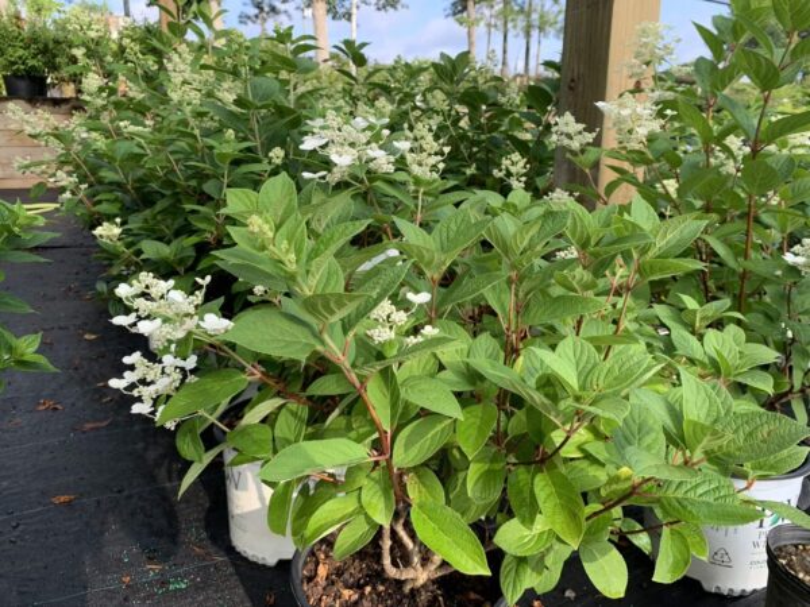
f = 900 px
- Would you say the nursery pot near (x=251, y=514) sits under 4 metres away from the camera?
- yes
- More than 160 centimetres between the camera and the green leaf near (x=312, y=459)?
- no
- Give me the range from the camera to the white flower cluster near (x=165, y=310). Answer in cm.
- ~101.7 centimetres
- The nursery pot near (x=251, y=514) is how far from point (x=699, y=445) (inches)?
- ~34.6 inches
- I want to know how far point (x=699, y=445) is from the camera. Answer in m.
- ~0.902 metres
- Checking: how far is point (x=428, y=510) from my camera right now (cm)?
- ~97.6 centimetres
